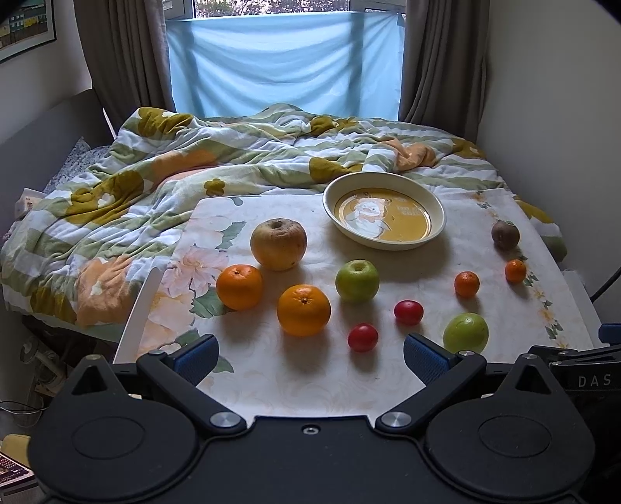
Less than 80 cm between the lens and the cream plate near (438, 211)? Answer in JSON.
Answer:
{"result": true}
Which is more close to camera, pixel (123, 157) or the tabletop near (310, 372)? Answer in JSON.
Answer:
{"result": "tabletop near (310, 372)"}
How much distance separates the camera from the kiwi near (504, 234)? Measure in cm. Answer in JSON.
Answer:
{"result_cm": 39.4}
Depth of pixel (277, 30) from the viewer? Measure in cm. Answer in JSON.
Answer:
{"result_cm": 111.9}
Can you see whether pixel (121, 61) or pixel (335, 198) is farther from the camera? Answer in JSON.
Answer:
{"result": "pixel (121, 61)"}
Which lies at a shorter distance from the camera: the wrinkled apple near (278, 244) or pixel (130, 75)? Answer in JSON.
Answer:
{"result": "wrinkled apple near (278, 244)"}
